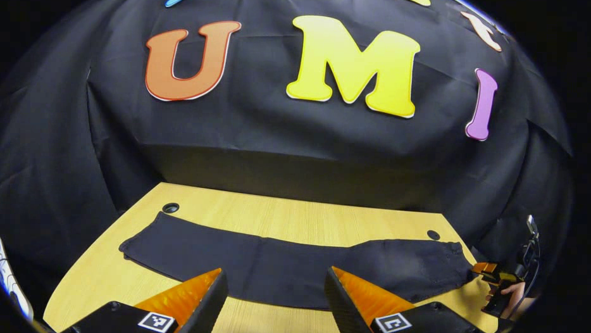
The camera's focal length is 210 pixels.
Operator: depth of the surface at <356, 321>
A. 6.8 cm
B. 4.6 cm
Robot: A. 6.8 cm
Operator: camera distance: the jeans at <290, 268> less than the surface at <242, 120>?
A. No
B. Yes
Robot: B. Yes
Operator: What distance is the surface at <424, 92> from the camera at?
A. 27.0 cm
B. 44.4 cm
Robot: B. 44.4 cm
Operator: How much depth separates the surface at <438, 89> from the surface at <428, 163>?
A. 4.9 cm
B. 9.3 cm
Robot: B. 9.3 cm
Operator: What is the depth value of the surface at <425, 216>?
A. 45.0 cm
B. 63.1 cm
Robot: B. 63.1 cm
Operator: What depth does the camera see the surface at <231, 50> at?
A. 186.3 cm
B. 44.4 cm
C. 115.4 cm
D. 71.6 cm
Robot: B. 44.4 cm
